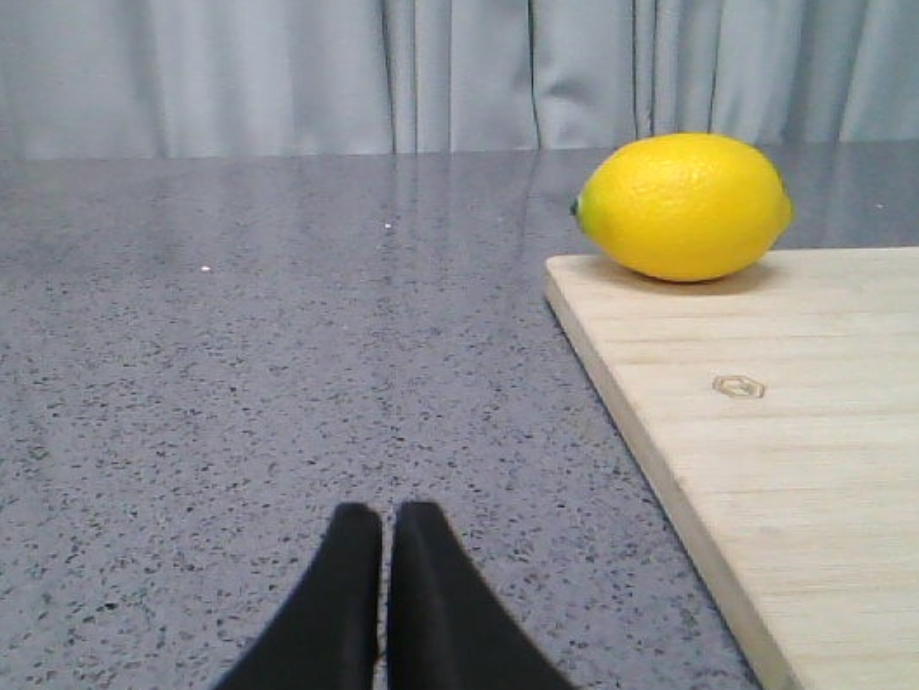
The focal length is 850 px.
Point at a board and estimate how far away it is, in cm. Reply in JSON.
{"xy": [772, 393], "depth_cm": 28.9}
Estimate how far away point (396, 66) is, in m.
0.70
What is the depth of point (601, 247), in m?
0.38
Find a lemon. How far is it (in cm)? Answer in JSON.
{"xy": [687, 207], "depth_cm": 35.0}
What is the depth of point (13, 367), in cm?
35.9
